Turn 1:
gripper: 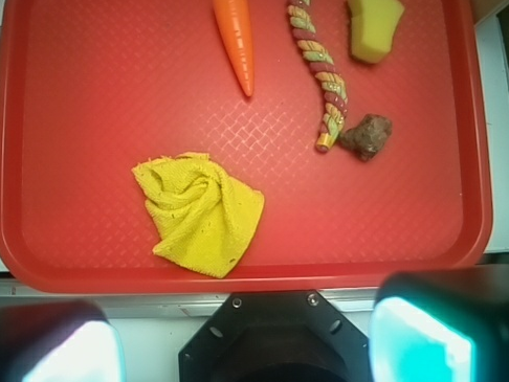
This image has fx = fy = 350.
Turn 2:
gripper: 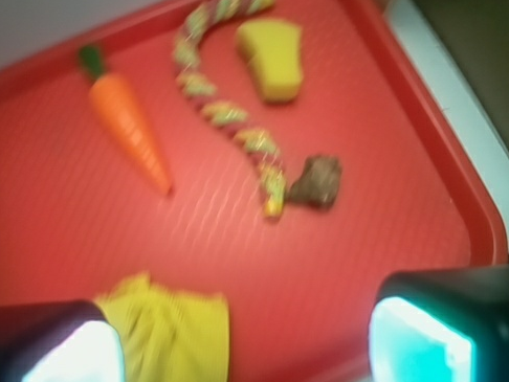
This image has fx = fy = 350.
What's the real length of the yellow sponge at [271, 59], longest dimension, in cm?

6.1

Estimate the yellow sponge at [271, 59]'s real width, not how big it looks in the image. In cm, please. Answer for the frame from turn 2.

3.9

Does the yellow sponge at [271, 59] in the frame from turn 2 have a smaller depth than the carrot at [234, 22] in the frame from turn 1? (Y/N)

Y

